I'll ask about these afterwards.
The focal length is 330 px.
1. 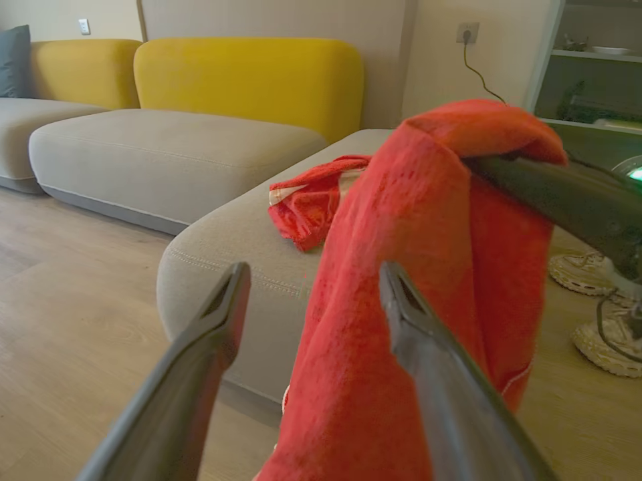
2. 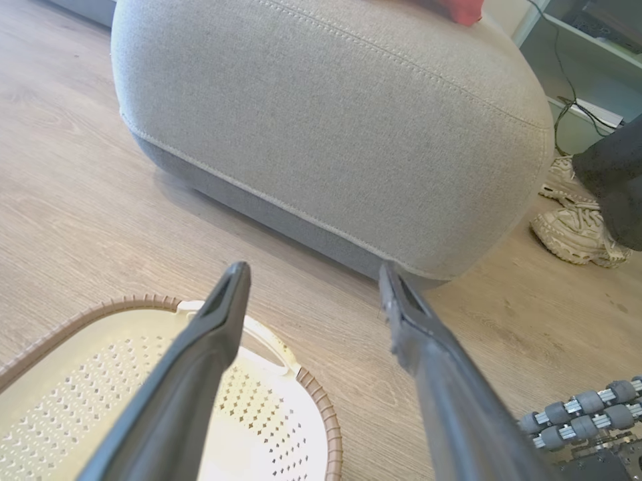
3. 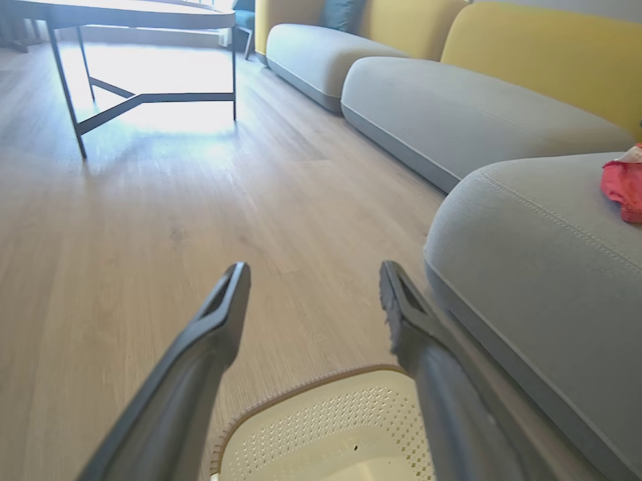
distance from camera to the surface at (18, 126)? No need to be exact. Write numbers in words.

one hundred twenty-two centimetres

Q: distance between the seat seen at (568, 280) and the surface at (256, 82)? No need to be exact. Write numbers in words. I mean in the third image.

two hundred twelve centimetres

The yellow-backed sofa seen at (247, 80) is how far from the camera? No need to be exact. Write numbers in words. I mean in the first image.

one hundred thirty-two centimetres

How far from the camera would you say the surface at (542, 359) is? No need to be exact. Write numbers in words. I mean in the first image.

seventy-seven centimetres

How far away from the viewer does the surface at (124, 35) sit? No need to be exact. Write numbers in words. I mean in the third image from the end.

one hundred eighty centimetres

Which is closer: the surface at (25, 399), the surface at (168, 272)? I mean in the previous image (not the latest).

the surface at (25, 399)

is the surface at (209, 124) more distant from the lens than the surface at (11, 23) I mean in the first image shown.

no

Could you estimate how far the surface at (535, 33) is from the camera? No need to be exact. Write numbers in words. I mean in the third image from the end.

one hundred twenty-one centimetres

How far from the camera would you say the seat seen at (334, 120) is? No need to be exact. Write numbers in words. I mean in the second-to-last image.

thirty-six centimetres

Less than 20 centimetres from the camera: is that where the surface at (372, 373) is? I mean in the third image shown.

no

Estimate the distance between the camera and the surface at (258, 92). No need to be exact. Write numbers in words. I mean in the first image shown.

one hundred thirty-two centimetres

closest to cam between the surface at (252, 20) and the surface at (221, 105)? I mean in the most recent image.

the surface at (221, 105)

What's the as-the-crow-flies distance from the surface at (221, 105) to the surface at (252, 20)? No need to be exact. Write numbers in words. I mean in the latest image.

one hundred forty-nine centimetres

